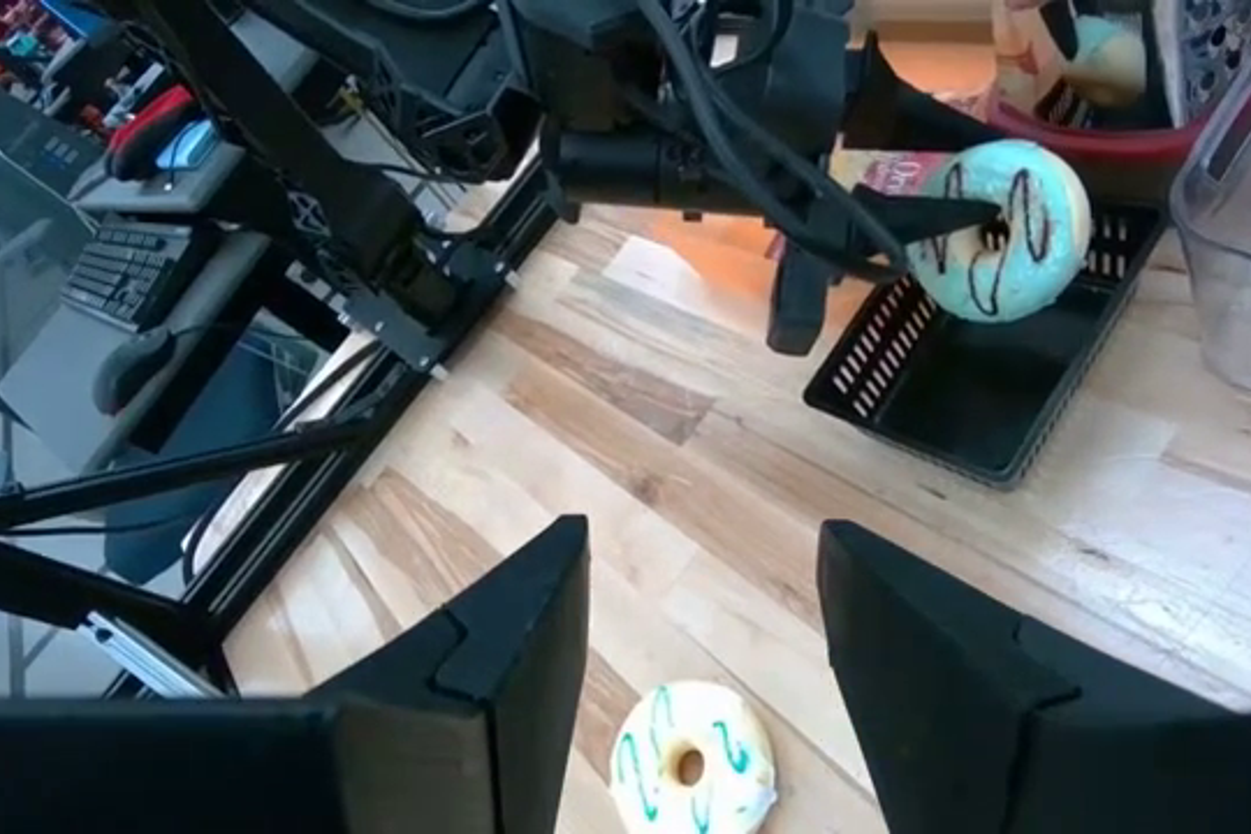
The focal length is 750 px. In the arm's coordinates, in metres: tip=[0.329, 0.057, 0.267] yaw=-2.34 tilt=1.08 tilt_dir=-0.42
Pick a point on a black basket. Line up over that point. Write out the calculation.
Black basket: pixel (955, 385)
Where the gripper would land: (1040, 808)
Gap right in the picture ≈ 0.015 m, ignoring height (the point only appears left of the landing spot because of the viewpoint)
Gap up in the picture ≈ 0.207 m
Picture right, in the arm's axes = (cos(yaw), sin(yaw)) = (cos(-2.34), sin(-2.34)) = (-0.696, -0.718)
Picture up, in the arm's axes = (-sin(yaw), cos(yaw)) = (0.718, -0.696)
Move = gap right × picture right + gap up × picture up = 0.015 × (-0.696, -0.718) + 0.207 × (0.718, -0.696) = (0.138, -0.155) m
Goal = tip + move = (0.329, 0.057) + (0.138, -0.155) = (0.467, -0.098) m
Distance to move = √(0.138² + (-0.155)²) = 0.208 m
Lined up before the move (within 0.02 m)? 0.208 ≥ 0.02, so no
